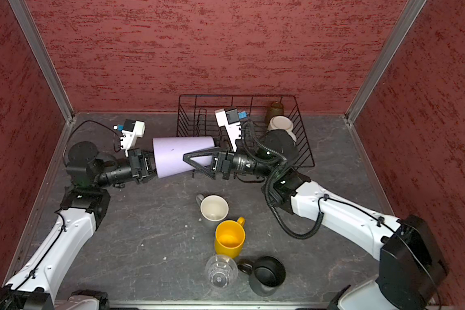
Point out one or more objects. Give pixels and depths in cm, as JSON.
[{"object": "brown gold textured cup", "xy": [276, 108], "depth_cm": 113.3}, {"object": "yellow mug", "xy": [230, 234], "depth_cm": 88.1}, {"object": "clear glass cup", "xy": [221, 271], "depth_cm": 83.5}, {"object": "small cream mug", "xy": [213, 207], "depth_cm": 90.4}]
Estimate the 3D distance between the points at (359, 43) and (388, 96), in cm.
21.6
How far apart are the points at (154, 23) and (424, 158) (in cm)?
92.4
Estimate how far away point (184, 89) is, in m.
1.172
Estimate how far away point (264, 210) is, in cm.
96.6
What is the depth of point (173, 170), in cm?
62.3
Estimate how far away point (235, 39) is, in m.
1.002
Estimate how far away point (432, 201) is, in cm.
84.9
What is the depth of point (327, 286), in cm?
81.9
